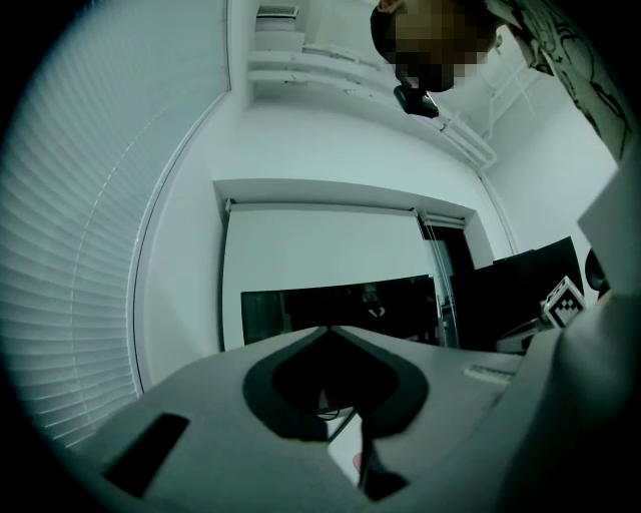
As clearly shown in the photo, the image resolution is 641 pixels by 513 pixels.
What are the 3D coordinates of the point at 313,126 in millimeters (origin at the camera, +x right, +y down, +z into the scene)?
(-66, -938, 911)

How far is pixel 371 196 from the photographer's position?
884 mm

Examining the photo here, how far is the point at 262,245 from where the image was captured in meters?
0.711

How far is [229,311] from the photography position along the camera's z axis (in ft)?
1.934

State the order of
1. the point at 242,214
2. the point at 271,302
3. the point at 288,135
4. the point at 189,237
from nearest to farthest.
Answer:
the point at 271,302
the point at 189,237
the point at 242,214
the point at 288,135

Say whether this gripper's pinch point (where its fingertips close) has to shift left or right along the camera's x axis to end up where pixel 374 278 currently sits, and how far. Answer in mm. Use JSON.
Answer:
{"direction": "right", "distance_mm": 267}

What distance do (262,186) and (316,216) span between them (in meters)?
0.330

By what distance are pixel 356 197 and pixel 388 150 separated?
578mm

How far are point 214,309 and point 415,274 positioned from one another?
44.72 inches

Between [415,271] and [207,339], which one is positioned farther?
[415,271]

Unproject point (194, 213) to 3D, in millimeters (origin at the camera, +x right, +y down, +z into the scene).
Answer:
(-513, -164, 488)

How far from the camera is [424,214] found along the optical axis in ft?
3.529

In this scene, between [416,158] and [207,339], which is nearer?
[207,339]

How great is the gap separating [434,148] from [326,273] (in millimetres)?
1992

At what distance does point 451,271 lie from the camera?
1402 mm

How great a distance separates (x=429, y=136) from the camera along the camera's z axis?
1429mm

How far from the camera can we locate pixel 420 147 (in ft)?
3.992

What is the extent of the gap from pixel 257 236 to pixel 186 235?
1.075ft

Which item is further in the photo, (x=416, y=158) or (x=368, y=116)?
(x=368, y=116)

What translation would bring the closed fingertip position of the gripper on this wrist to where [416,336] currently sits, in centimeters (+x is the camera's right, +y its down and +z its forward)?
(28.6, 20.4, 29.0)

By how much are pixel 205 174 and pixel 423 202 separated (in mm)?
1341

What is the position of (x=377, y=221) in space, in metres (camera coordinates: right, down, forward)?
(0.340, -0.207, 0.911)

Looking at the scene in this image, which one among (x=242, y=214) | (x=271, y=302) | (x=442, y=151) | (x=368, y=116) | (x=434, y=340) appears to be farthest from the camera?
(x=442, y=151)

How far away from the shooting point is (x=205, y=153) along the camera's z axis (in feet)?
1.635

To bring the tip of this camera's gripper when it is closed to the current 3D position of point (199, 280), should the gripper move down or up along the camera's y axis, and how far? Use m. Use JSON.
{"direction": "down", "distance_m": 0.052}

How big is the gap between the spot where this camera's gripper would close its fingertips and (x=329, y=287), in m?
0.279

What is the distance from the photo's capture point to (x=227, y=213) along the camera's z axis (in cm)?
80.5
